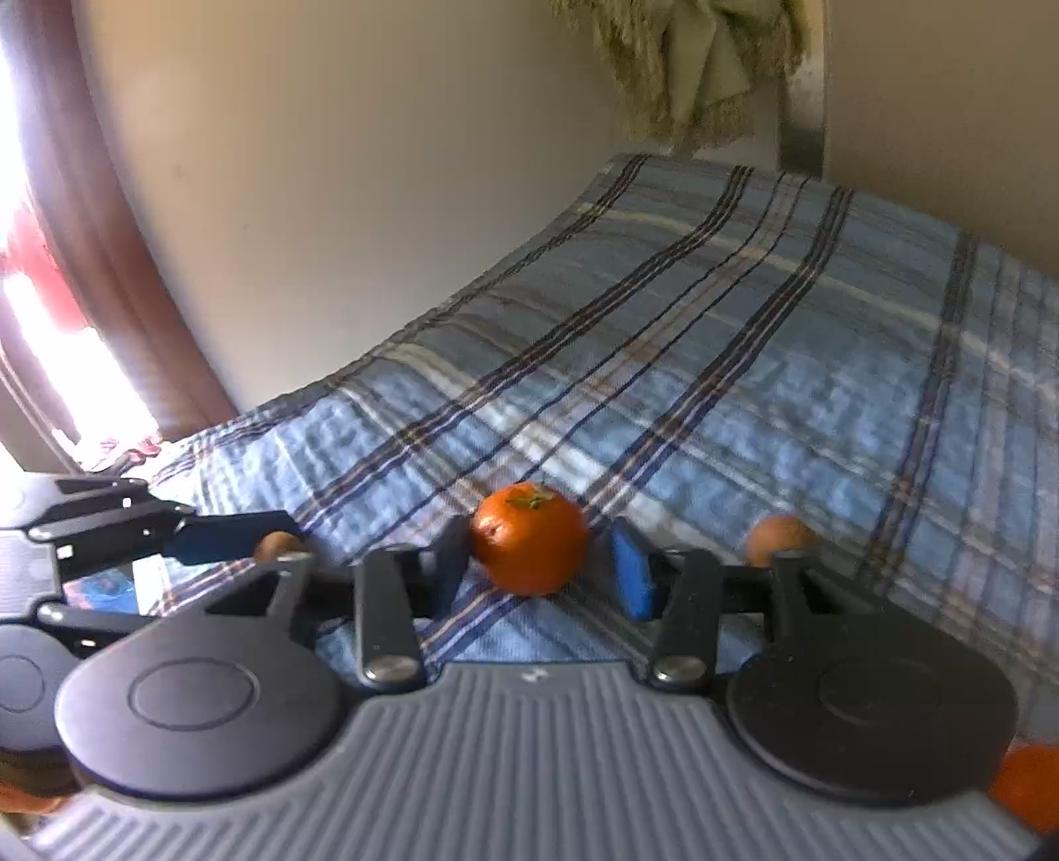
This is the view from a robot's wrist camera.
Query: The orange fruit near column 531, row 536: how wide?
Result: 3.7 centimeters
